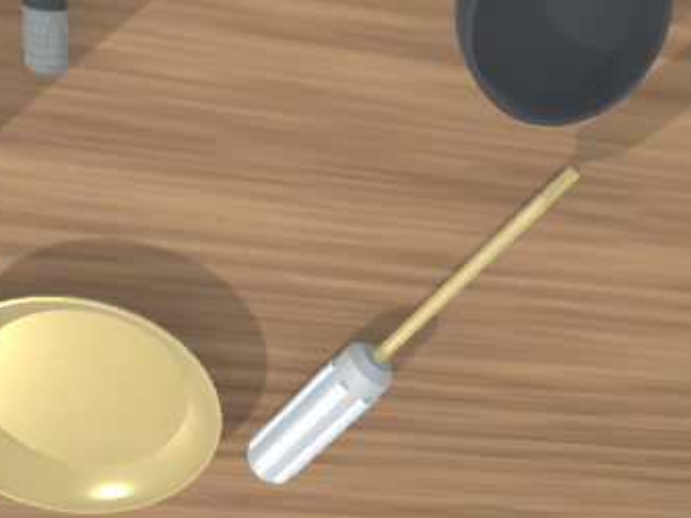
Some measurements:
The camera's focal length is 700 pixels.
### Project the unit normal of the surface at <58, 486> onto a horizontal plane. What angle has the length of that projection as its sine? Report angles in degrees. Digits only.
43

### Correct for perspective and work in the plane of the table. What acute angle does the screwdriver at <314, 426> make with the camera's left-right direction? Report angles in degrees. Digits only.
50

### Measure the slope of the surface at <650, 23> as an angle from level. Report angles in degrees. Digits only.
88

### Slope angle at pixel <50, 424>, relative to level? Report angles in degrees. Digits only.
0

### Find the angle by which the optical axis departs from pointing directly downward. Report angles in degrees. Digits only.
30

